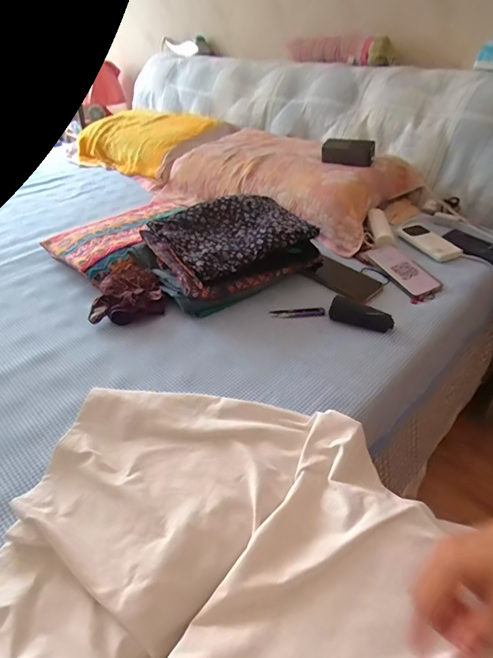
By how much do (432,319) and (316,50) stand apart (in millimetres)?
1097

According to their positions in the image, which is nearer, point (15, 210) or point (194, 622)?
point (194, 622)

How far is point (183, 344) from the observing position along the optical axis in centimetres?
65.6

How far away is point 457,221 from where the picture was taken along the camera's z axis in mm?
969

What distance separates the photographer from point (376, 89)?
1099 mm

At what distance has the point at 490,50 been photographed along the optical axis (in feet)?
3.169

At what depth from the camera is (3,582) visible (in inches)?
14.61

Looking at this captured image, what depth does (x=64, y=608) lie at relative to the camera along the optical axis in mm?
359

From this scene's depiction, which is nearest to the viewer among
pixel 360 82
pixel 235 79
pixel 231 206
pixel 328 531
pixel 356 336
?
pixel 328 531

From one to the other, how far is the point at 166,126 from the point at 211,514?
4.295 feet

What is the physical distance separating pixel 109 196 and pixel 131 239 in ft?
1.513

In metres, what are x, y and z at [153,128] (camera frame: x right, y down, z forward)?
(-0.328, -0.709, 1.369)

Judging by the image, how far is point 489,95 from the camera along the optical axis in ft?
3.044

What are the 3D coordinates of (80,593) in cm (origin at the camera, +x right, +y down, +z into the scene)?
(-15.8, 25.1, 36.8)

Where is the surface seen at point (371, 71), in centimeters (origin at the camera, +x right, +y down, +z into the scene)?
(37.8, -78.2, 117.5)

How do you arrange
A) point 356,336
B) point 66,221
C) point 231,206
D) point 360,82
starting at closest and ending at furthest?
point 356,336
point 231,206
point 66,221
point 360,82

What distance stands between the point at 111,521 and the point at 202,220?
0.563 meters

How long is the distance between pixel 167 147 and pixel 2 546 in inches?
45.74

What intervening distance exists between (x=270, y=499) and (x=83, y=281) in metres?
0.571

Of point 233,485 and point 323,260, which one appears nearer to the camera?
point 233,485

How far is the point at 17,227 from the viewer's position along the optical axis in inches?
40.93

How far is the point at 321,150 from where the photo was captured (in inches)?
40.76
